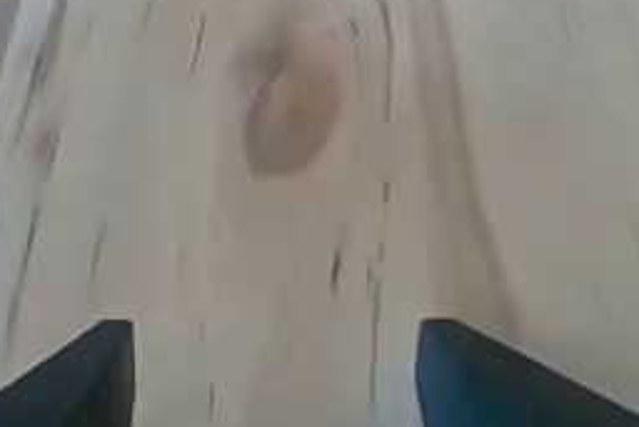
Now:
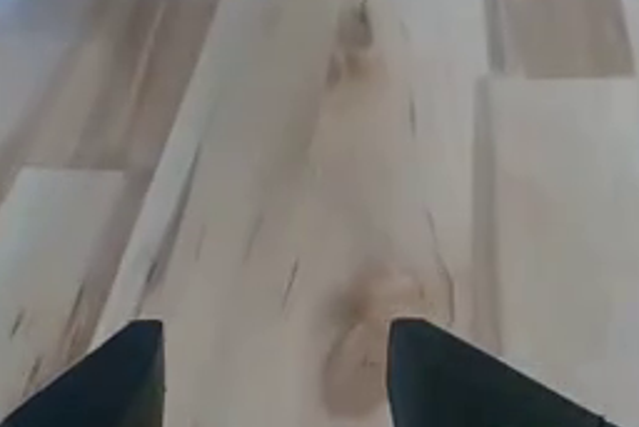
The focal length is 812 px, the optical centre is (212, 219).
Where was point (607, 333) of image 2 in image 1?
[578, 21]
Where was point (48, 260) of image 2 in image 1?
out of view
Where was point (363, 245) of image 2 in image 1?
out of view
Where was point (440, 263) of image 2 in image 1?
out of view
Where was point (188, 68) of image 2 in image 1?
out of view
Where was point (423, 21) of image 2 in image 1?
out of view
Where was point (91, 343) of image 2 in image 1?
out of view
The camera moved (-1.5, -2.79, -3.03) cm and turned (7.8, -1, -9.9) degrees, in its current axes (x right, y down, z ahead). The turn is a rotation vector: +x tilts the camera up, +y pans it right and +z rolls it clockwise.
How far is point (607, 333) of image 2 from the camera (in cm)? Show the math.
Same point in image 1: (578, 21)
Lens distortion: small
With the camera's turn undone = (578, 21) rotated by (-7.8, 1, 9.9) degrees = (607, 199)
Disparity in y = 199 - 333 = -134 px
Pixels from centre = 199 - 219 = -20 px
Depth = (focal length * move down - pixels from centre * move ahead) / disparity = (812 * (-2.79) - (-20) * (-3.03)) / (-134) = (-2265.48 - 60.6) / (-134) = -2326.08 / (-134) = 17.4 cm
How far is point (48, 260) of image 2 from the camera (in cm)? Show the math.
Same point in image 1: out of view, so can't triangulate
Estimated depth: about 21.9 cm
